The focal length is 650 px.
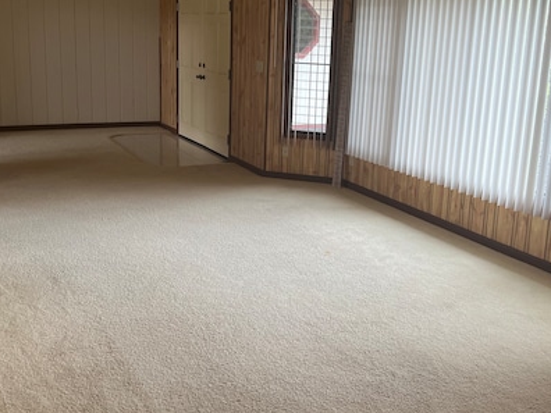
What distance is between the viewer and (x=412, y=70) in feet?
17.2

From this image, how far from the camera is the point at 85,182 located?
611 cm

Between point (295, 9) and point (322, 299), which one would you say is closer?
point (322, 299)

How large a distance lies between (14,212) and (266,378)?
3.10m

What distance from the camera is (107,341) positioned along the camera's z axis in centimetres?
318

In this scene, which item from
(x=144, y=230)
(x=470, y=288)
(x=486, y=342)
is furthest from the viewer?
(x=144, y=230)

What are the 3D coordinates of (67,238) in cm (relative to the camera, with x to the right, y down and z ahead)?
(-147, 22, 458)

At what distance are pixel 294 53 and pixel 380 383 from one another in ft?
13.0

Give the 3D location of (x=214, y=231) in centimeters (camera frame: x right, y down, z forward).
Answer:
(-45, 19, 486)

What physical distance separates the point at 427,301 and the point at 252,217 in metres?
1.86

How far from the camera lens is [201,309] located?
3552 mm

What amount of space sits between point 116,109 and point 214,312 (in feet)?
21.0

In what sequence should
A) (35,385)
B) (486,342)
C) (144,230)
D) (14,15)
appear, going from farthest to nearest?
(14,15), (144,230), (486,342), (35,385)

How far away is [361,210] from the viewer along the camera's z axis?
218 inches

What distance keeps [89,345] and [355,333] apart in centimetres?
132

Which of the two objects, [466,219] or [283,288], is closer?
[283,288]

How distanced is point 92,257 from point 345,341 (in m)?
1.85

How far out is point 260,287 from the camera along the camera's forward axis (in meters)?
3.88

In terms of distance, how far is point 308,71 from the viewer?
613 centimetres

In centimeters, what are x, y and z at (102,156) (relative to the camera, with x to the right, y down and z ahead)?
(-196, -57, 732)

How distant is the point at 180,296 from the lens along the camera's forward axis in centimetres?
370

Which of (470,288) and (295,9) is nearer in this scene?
(470,288)

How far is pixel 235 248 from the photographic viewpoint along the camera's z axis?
4.52 metres
